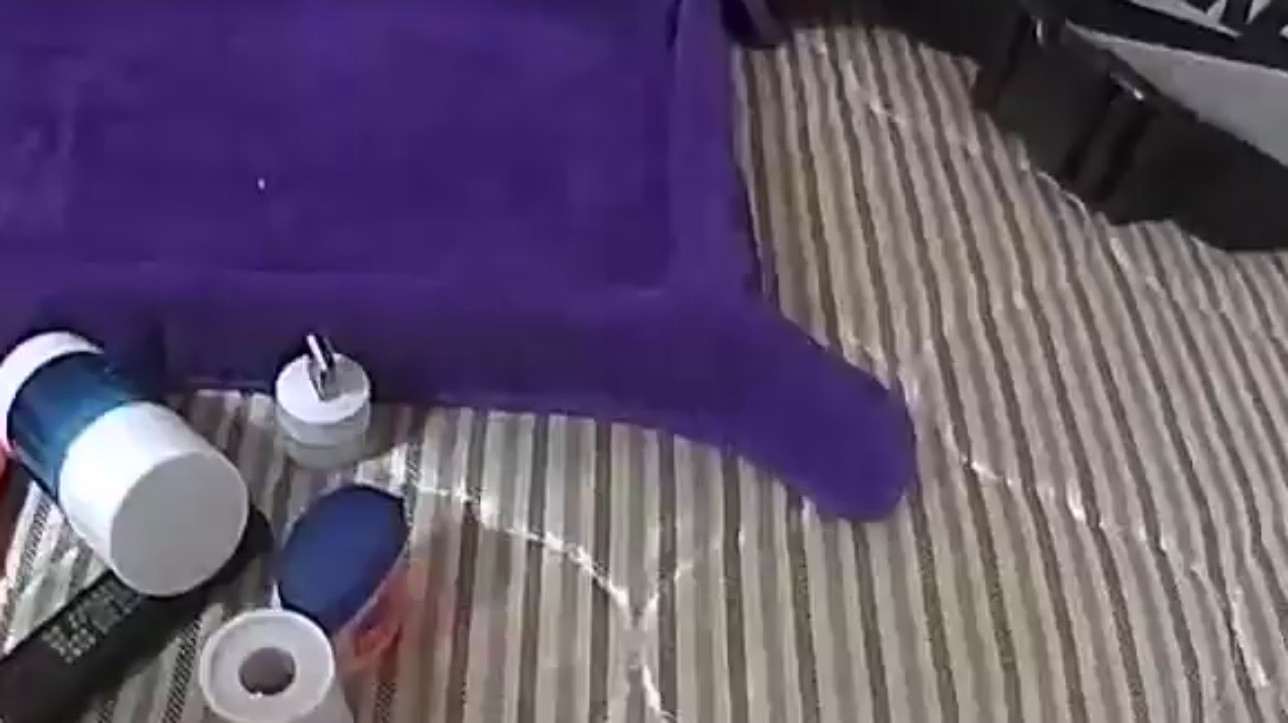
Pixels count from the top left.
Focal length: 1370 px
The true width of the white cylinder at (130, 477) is 3.3 cm.
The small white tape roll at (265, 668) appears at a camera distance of 27.7 cm.
